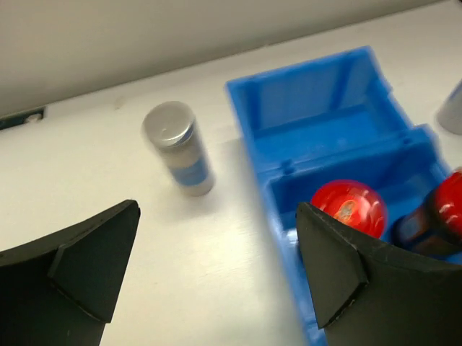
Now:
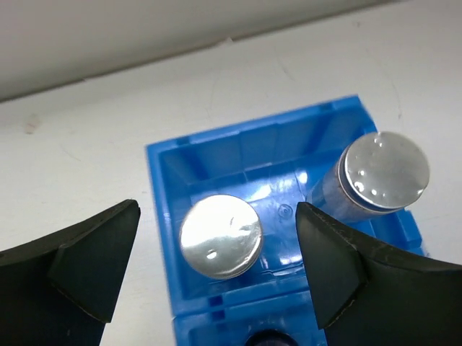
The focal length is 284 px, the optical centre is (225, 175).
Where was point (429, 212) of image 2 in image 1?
hidden
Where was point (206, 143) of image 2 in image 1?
[266, 79]
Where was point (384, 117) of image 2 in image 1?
[389, 85]
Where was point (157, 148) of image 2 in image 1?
[233, 83]
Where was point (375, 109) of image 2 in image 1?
hidden
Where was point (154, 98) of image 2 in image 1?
[213, 82]
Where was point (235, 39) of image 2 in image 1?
[271, 44]
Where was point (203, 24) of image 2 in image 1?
[249, 32]
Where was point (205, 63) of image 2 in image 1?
[250, 59]
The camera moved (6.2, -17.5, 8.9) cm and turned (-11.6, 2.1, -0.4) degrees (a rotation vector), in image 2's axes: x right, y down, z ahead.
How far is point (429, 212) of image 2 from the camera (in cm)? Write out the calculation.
Same point in image 1: hidden, so can't triangulate
Depth ≈ 33.0 cm
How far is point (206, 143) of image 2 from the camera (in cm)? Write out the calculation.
Same point in image 1: (266, 79)
Lens distortion: small
With the camera's turn undone = (266, 79) rotated by (11.6, -2.1, 0.4) degrees = (260, 10)
Disparity in y = 10 - 143 = -133 px
Pixels from centre = 10 - 175 = -165 px
Depth = (focal length × move down - pixels from centre × move ahead) / disparity = (284 × (-17.5) - (-165) × 8.9) / (-133) = (-4970 - (-1468.5)) / (-133) = -3501.5 / (-133) = 26.3 cm
